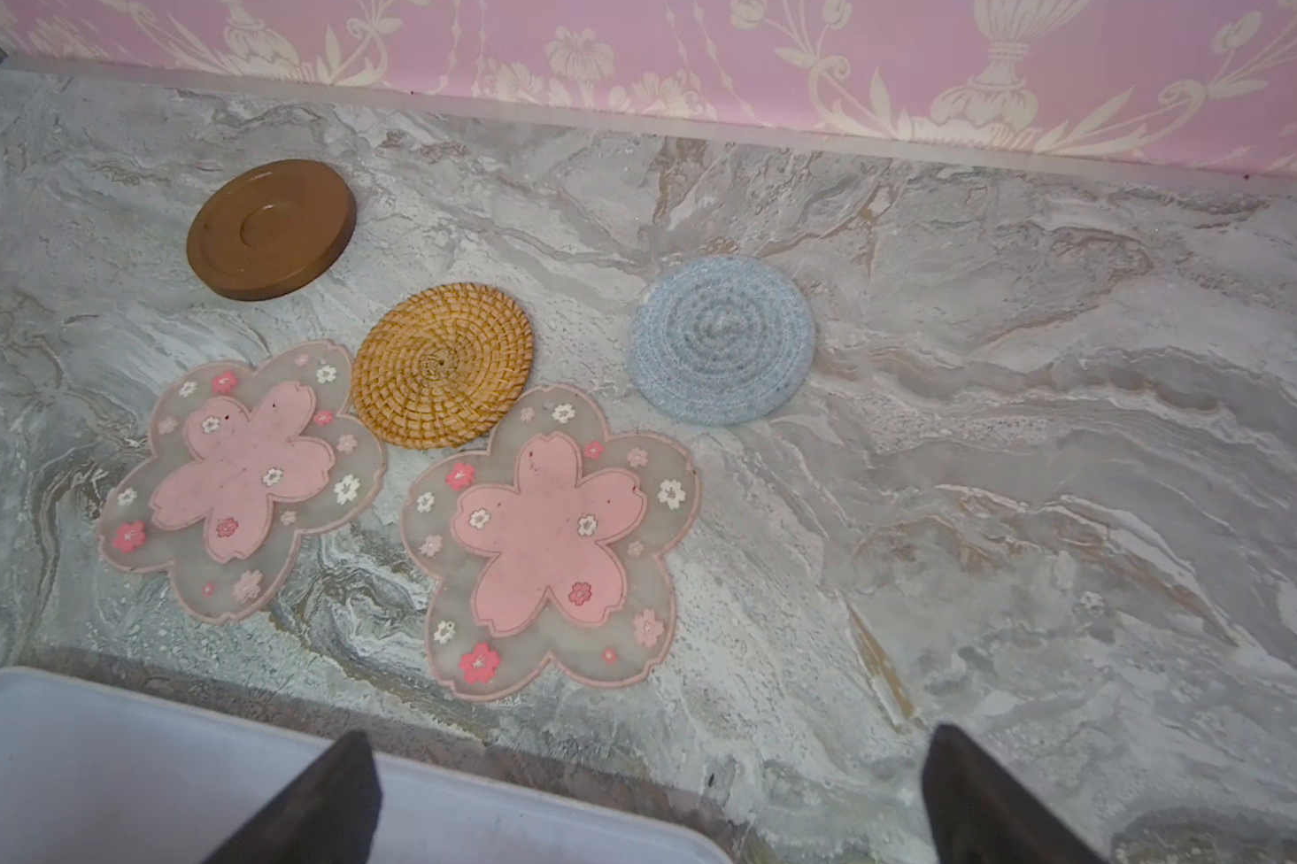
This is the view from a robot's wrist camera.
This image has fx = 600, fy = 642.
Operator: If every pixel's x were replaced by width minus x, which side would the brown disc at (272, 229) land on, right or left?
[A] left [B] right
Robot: B
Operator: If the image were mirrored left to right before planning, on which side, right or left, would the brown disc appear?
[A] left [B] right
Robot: B
